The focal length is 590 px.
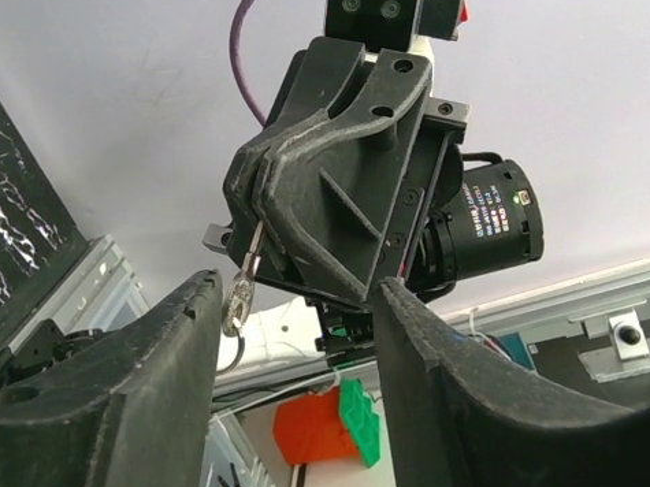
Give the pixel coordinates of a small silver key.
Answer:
(238,298)

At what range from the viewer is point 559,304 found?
0.810m

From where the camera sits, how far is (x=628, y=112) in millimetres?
690

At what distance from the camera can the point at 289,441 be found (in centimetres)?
298.8

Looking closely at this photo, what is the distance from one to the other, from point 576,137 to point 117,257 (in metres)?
0.638

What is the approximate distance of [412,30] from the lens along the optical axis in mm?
261

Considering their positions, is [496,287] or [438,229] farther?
[496,287]

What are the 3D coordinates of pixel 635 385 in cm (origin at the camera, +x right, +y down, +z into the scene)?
(38.1, 17.3, 74.4)

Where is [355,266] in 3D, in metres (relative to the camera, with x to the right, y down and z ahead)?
(0.010, 0.008, 0.208)

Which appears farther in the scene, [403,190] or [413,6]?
[413,6]

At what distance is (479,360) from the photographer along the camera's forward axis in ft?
0.299

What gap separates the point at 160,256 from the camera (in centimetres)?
86.0

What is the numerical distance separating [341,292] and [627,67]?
1.999ft

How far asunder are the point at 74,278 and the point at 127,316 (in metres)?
0.113

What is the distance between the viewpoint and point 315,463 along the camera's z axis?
311.8cm

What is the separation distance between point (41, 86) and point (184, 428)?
2.455ft

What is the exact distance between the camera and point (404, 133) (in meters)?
0.227

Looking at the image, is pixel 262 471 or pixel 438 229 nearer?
pixel 438 229
